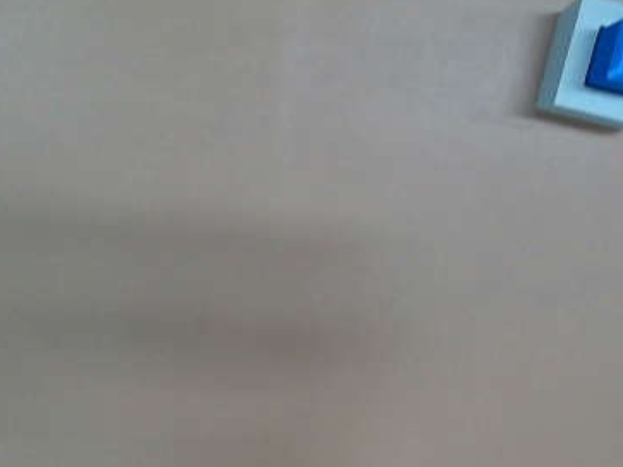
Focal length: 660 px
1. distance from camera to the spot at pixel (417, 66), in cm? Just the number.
63.2
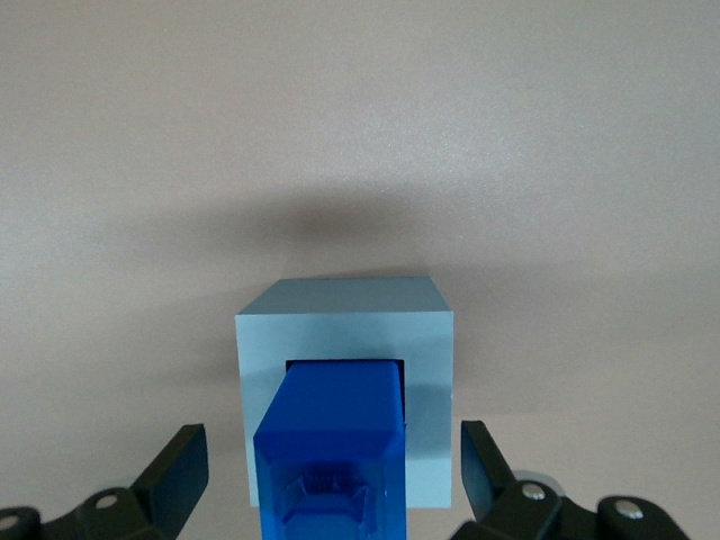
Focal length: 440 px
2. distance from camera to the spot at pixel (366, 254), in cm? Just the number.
25.6
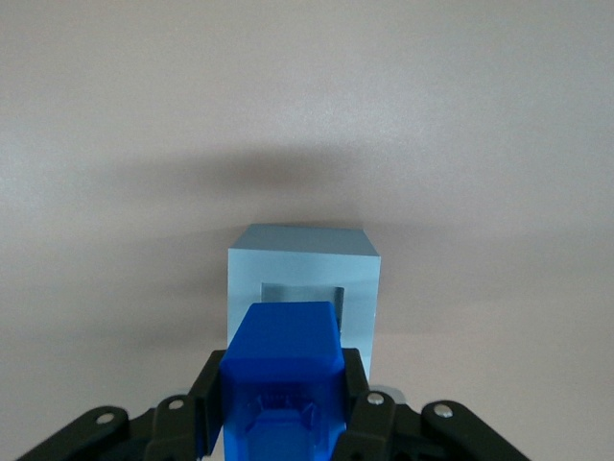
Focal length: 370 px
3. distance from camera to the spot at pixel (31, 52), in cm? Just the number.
27.4
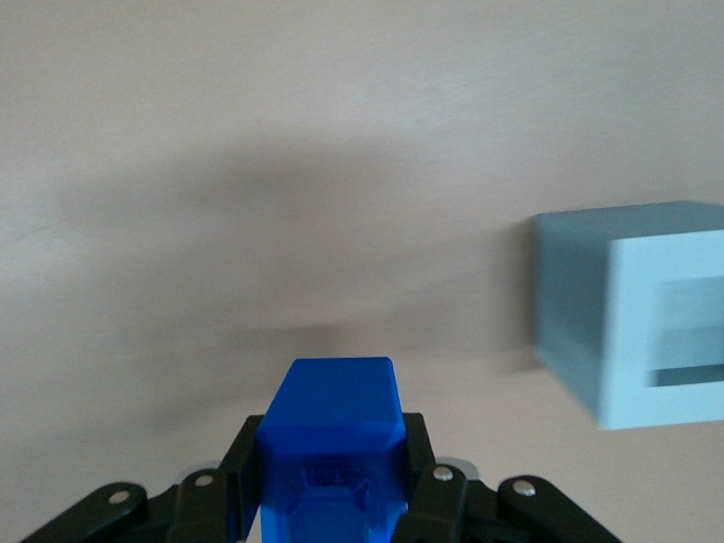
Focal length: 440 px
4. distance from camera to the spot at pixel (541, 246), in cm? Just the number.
25.4
